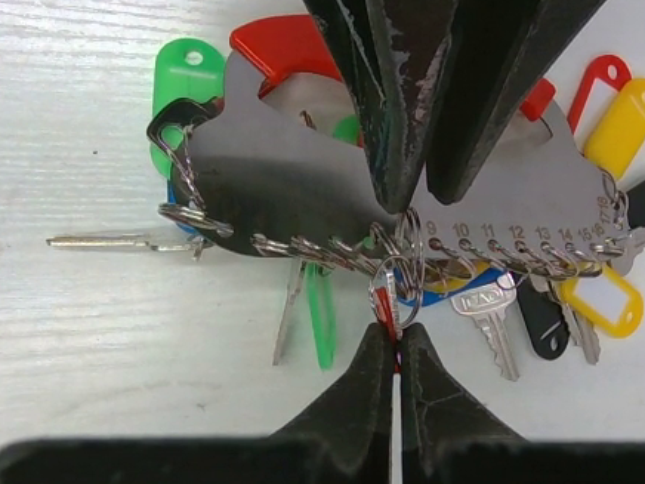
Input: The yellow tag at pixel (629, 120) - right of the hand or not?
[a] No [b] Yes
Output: b
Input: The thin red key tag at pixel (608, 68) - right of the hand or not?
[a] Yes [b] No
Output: a
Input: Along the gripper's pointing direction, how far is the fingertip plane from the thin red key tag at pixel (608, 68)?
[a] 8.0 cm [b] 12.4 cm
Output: b
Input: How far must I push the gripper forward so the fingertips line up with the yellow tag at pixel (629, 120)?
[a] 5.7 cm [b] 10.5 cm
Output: b
